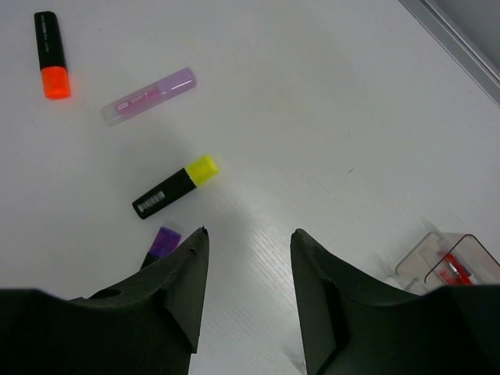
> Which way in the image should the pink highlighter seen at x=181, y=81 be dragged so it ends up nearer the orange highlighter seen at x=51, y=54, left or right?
Left.
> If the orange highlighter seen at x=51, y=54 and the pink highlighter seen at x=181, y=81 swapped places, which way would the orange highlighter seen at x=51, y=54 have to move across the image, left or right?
Right.
